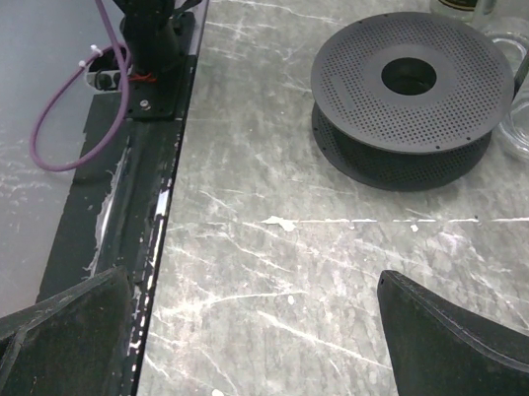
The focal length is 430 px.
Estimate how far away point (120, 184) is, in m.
0.486
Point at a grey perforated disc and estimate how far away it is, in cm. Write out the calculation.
Position in the image: (429, 122)
Endpoints: (311, 82), (512, 82)
Size in pixels = 512 − 311 = 201 px
Real size ≈ 19.7 cm
Distance from the camera = focal length × real size ÷ size in pixels = 430 × 19.7 ÷ 201 = 42.1 cm
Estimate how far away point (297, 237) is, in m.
0.434
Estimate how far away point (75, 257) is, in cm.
44.4
